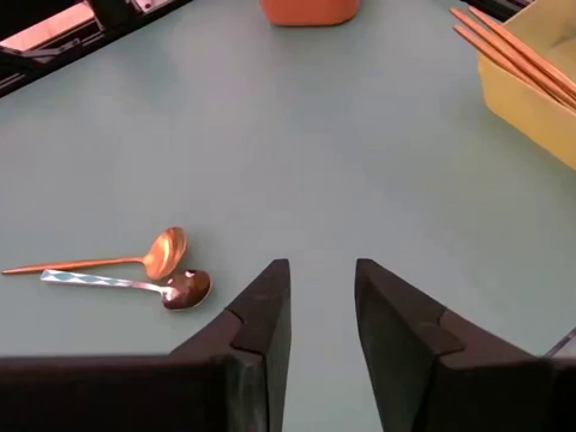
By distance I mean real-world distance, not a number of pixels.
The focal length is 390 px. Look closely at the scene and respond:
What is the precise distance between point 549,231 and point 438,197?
8.5cm

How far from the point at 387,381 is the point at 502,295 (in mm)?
243

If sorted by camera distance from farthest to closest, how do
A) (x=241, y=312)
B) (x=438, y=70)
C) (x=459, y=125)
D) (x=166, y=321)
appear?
(x=438, y=70) > (x=459, y=125) > (x=166, y=321) > (x=241, y=312)

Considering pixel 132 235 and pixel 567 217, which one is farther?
pixel 132 235

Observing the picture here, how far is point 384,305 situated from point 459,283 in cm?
24.1

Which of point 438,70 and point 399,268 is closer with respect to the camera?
point 399,268

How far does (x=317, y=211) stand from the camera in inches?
13.88

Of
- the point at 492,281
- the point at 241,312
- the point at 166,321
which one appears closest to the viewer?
the point at 241,312

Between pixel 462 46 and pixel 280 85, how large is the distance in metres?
0.204

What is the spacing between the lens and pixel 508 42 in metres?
0.312

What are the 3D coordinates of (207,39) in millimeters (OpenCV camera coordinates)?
(-110, -241, 532)

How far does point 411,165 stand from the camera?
35.9 cm

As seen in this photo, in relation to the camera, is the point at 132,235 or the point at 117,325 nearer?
the point at 117,325

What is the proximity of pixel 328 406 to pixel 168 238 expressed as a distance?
186 millimetres

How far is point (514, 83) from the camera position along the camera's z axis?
1.021ft

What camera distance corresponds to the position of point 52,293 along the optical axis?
14.35 inches

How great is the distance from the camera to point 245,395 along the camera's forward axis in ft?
0.151

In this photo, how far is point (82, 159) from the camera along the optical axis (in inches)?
17.90

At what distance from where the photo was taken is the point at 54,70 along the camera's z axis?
57.1cm

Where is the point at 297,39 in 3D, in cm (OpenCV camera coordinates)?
(1.1, -22.2, 49.1)

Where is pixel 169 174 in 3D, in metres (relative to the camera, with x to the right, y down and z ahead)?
(-0.125, -0.044, 0.413)

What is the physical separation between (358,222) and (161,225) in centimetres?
18.8

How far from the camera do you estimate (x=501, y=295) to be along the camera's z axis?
0.932 ft
